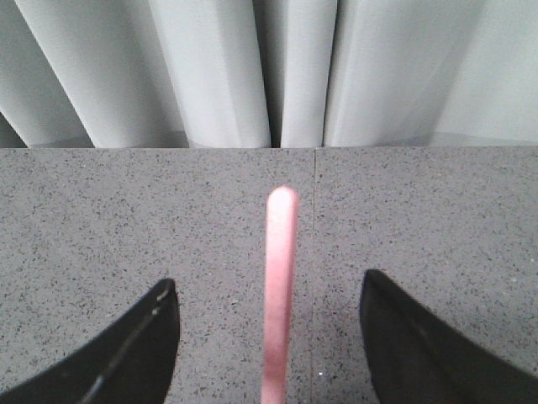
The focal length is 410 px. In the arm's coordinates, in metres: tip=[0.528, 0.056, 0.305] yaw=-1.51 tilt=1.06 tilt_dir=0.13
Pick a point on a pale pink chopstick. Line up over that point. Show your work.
Pale pink chopstick: at (282, 202)
Where the gripper would land: (283, 328)
Offset right in the picture ≈ 0.005 m
Offset up in the picture ≈ 0.020 m
Picture right, in the arm's axes = (cos(yaw), sin(yaw)) = (cos(-1.51), sin(-1.51)) = (0.061, -0.998)
Picture up, in the arm's axes = (-sin(yaw), cos(yaw)) = (0.998, 0.061)
Move = offset right * picture right + offset up * picture up = 0.005 * (0.061, -0.998) + 0.020 * (0.998, 0.061) = (0.020, -0.004) m
Goal = tip + move = (0.528, 0.056) + (0.020, -0.004) = (0.548, 0.052) m
Length of the move = sqrt(0.020^2 + (-0.004)^2) = 0.02040 m
Lined up before moving (within 0.02 m)? 0.02040 >= 0.02, so no
